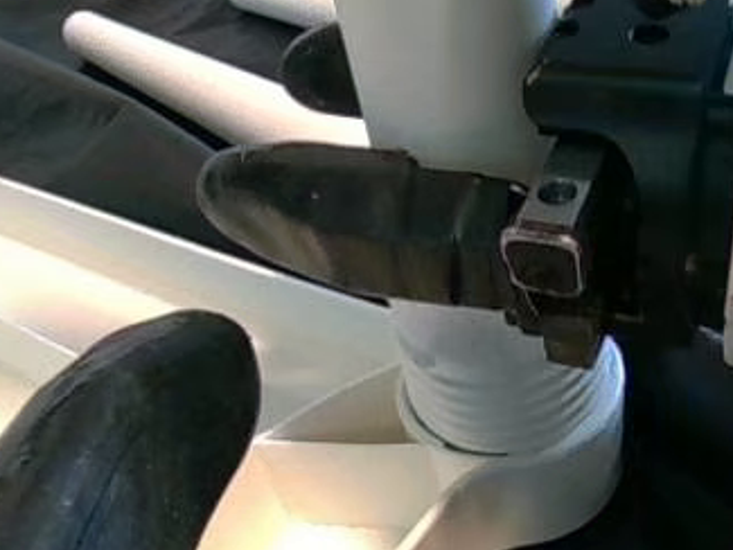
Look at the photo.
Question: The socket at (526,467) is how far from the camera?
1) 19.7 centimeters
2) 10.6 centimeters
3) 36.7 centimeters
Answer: 1

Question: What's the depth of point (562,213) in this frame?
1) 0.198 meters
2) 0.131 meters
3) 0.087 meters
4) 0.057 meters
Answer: 2

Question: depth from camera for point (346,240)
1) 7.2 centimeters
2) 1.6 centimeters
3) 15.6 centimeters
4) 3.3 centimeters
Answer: 3

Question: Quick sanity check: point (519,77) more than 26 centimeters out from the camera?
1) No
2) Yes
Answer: 1

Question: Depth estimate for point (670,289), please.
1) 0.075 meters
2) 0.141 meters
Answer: 2

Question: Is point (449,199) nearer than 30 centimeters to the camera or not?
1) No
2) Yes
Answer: 2

